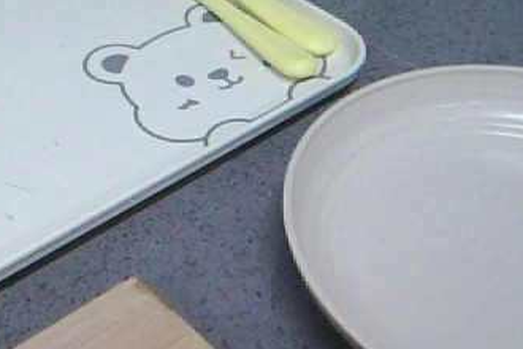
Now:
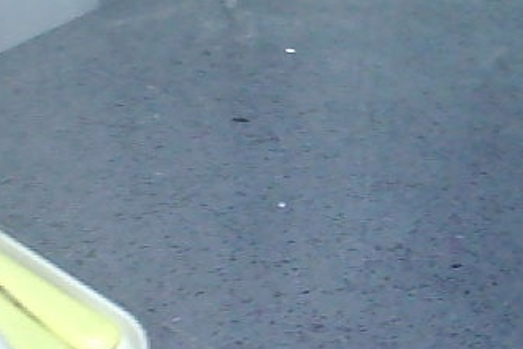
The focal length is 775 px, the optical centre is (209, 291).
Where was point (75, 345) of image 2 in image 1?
[301, 44]
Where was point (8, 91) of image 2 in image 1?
out of view
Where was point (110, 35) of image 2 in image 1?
out of view
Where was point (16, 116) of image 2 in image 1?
out of view
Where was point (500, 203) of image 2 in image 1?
out of view
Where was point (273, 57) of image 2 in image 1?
out of view
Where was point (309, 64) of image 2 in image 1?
out of view
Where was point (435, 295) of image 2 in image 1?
out of view
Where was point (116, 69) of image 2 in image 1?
out of view
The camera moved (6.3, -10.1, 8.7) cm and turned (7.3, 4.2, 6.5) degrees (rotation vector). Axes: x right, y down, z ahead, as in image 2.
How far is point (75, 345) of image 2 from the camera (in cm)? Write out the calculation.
Match in image 1: (301, 44)
Lens distortion: small
With the camera's turn undone = (301, 44) rotated by (-7.3, -4.2, -6.5) degrees = (220, 145)
Parallax in y = 145 - 345 = -200 px
Pixels from centre = 145 - 291 = -146 px
Depth = (focal length * move down - pixels from centre * move ahead) / parallax = (775 * (-10.1) - (-146) * 8.7) / (-200) = (-7827.5 - (-1270.2)) / (-200) = -6557.3 / (-200) = 32.8 cm
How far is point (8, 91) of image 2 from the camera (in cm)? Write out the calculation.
Match in image 1: out of view, so can't triangulate
Estimated depth ≈ 51.9 cm
